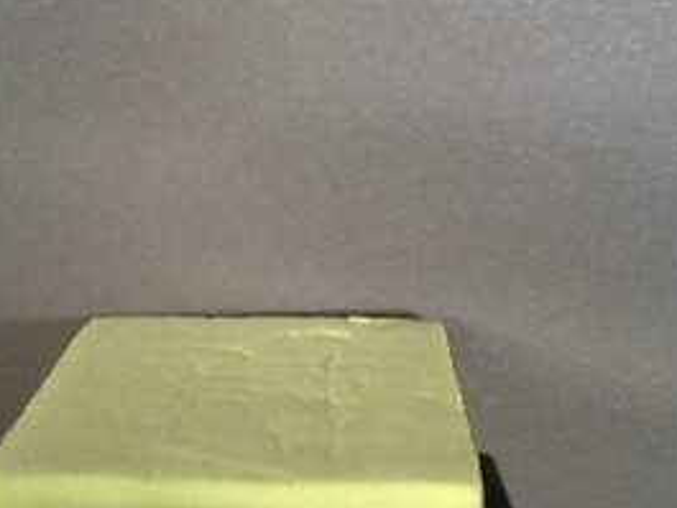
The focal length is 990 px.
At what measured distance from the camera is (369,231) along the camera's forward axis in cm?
17.5

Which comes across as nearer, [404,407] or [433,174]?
[404,407]

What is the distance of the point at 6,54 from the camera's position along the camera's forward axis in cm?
16.1

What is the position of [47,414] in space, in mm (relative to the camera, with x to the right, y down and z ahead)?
(-40, 22, 136)

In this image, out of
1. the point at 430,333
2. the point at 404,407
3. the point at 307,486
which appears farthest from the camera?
the point at 430,333

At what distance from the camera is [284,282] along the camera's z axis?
0.578ft

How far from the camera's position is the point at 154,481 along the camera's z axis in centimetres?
12.2

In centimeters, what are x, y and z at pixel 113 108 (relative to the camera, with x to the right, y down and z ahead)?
(-3.8, -2.5, 16.5)

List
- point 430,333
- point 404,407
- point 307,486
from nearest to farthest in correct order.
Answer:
point 307,486 → point 404,407 → point 430,333

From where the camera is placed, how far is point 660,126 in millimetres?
175

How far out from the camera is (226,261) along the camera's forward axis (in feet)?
0.57

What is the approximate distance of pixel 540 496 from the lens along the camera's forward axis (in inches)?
7.57

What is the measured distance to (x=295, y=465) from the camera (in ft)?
0.41

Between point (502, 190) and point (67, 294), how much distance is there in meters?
0.08

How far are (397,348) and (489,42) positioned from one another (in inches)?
2.13

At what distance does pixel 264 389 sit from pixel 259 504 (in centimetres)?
2.6

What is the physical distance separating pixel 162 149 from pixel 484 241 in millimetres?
59

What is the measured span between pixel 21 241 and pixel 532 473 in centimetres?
10.3

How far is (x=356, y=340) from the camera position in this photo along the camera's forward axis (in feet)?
0.54

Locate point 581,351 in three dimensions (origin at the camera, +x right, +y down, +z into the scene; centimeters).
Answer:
(4.4, 1.7, 18.5)

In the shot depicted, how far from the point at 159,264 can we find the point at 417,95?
5.3 centimetres

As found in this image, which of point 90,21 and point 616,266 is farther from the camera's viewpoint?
point 616,266
